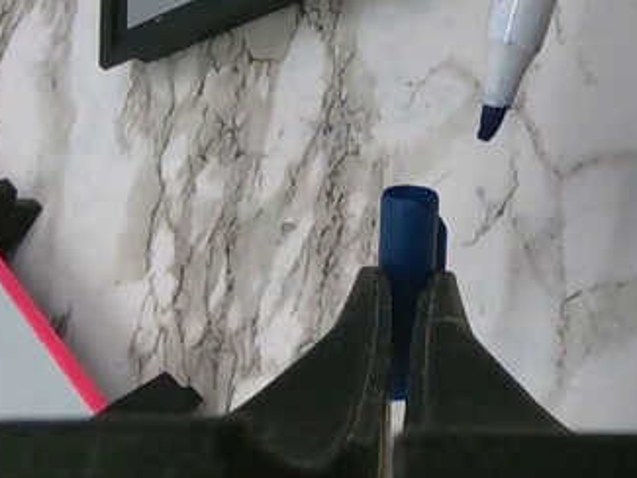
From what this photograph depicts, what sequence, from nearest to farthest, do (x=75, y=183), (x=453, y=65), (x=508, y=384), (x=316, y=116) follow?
(x=508, y=384), (x=453, y=65), (x=316, y=116), (x=75, y=183)

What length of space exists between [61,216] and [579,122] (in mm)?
244

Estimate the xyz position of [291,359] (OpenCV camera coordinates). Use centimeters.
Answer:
(-0.9, 4.4, 29.0)

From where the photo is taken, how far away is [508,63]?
97mm

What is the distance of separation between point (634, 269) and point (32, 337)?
0.744 ft

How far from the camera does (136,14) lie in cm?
34.5

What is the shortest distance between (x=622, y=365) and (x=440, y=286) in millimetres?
118

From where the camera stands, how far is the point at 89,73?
1.273 ft

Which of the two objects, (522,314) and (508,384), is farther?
(522,314)

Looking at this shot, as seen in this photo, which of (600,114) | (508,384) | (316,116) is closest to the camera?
(508,384)

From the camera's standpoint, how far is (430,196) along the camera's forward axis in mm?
140

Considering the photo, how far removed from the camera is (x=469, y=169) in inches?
10.35

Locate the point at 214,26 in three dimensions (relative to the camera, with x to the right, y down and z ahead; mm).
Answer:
(-42, -88, 322)

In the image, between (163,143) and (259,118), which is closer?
(259,118)

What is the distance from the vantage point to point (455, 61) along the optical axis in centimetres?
27.4

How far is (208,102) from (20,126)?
12.3 cm

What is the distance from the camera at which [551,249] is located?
0.241m

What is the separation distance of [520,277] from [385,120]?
81 millimetres

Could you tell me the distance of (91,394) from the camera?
29.6 centimetres

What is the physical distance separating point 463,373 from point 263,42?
0.849 ft

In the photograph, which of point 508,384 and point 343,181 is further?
point 343,181

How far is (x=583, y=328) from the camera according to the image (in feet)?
0.757

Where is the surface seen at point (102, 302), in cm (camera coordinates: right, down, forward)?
(-9.1, 2.7, 35.1)
